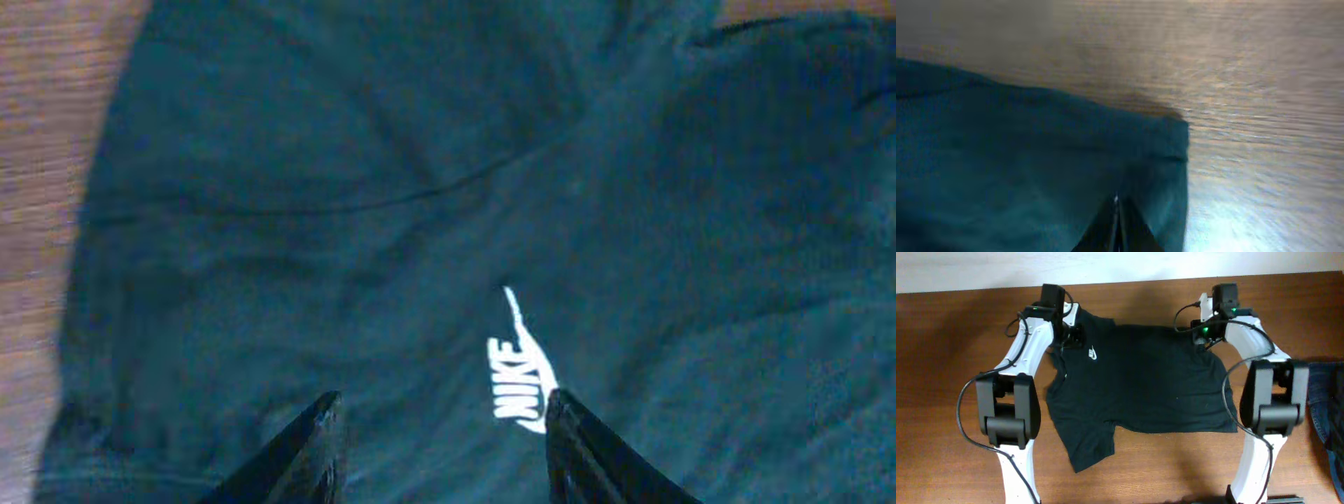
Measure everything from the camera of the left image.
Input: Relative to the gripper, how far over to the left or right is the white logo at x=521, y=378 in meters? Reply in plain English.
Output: About 0.024 metres right, I think.
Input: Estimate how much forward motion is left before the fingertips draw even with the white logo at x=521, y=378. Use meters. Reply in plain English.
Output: The white logo at x=521, y=378: 0.046 metres.
